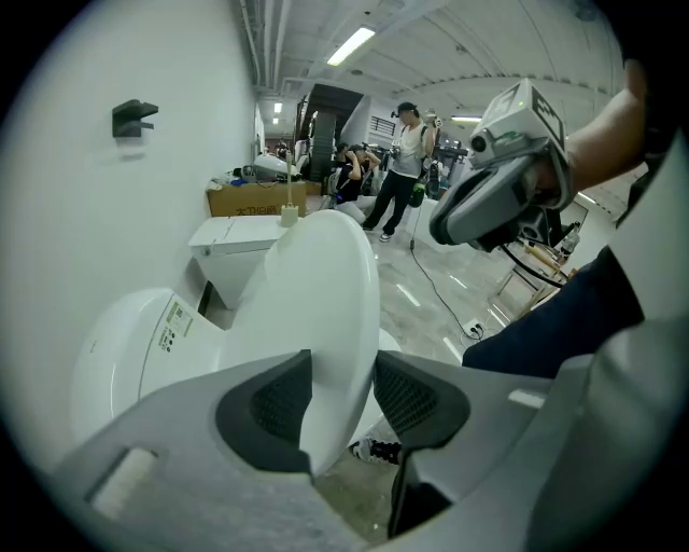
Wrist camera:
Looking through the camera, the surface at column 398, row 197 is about 1.83 m away.
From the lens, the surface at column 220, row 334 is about 0.39 m away.
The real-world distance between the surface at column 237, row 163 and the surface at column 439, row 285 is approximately 3.11 m.
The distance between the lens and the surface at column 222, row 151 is 1.23 m.
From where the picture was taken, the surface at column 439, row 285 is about 1.50 m away.
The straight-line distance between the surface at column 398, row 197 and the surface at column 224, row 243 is 1.85 m.
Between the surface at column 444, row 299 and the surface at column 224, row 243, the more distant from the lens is the surface at column 444, row 299.
